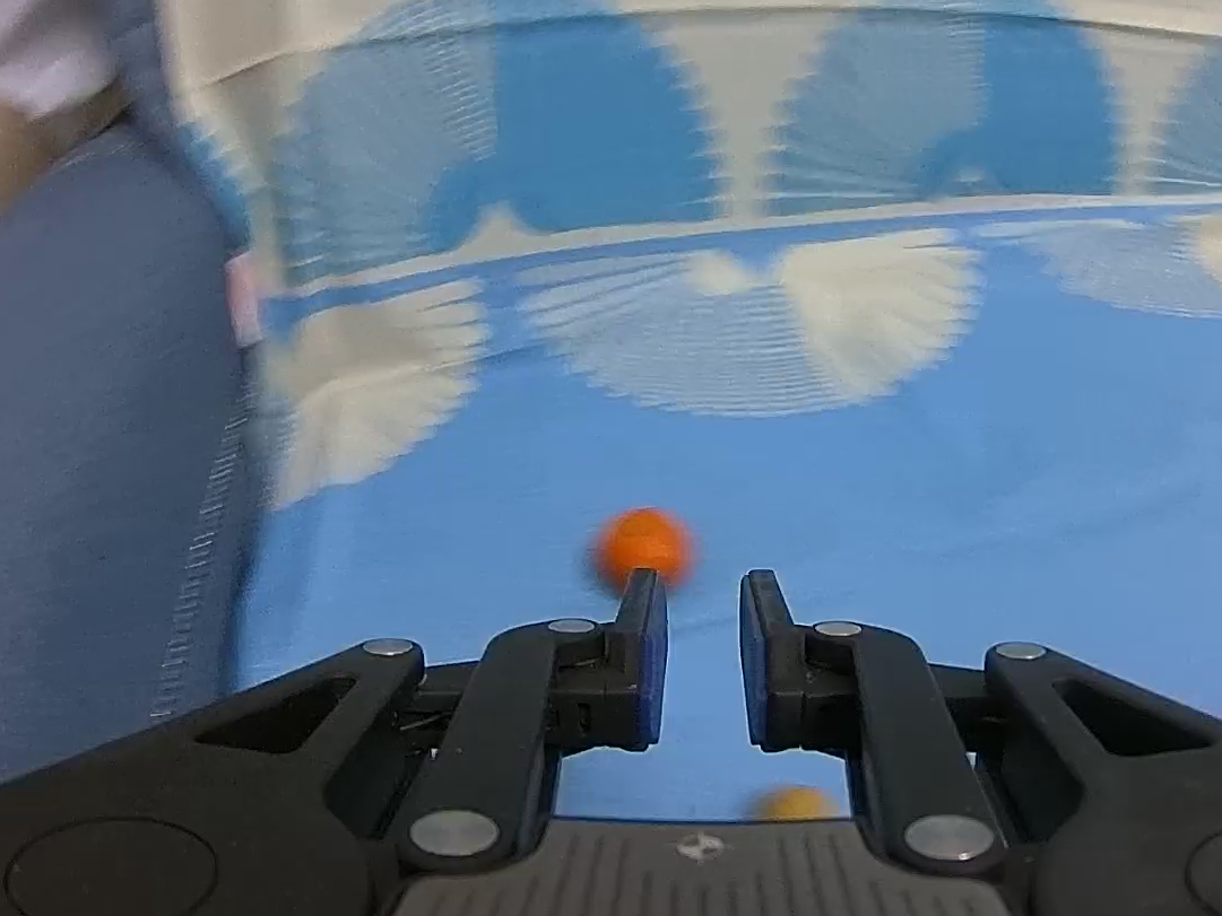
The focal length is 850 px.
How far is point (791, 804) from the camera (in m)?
0.254
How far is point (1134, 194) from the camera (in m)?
0.569
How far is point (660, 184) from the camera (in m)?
0.498
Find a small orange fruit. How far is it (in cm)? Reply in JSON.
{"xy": [644, 543], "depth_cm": 33.8}
